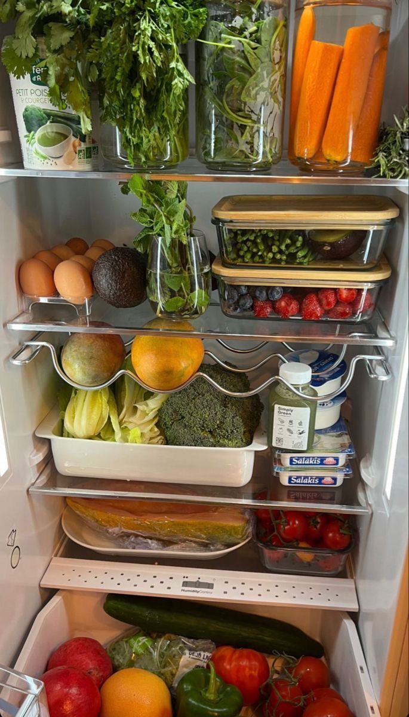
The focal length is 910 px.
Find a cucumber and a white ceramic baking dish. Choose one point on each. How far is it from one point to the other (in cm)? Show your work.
Cucumber: pixel (211, 624), depth ≈ 120.5 cm
White ceramic baking dish: pixel (150, 458), depth ≈ 116.4 cm
Difference across the image ≈ 23.9 cm
Depth difference = 120.5 - 116.4 = 4.1 cm
Distance = sqrt(difference across the image^2 + depth difference^2) = sqrt(23.9^2 + 4.1^2) = 24.2 cm
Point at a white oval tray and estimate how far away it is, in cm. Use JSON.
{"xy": [111, 548], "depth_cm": 122.3}
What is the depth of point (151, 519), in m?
1.216
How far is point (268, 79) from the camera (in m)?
0.976
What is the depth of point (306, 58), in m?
0.979
